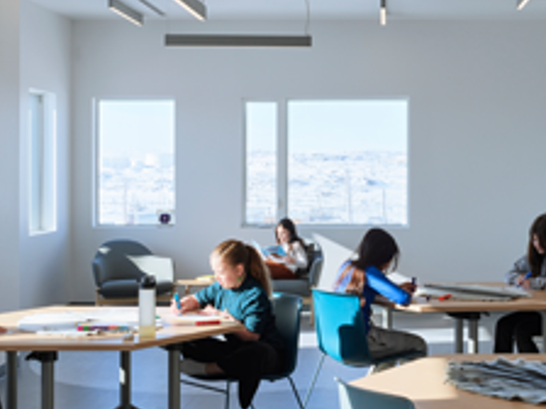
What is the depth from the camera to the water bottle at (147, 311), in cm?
435.9
